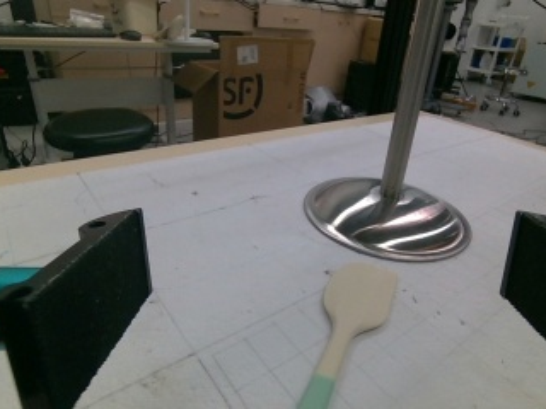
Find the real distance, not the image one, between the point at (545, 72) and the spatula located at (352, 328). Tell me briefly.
Around 573 cm.
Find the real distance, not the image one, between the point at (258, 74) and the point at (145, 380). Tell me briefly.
Around 173 cm.
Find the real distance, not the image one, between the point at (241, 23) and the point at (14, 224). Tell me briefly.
Around 278 cm.
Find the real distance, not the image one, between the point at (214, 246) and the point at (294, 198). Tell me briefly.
Around 11 cm.
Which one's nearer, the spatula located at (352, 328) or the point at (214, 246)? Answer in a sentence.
That would be the spatula located at (352, 328).
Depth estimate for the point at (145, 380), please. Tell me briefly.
18 cm, roughly.
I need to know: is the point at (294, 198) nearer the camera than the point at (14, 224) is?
nope
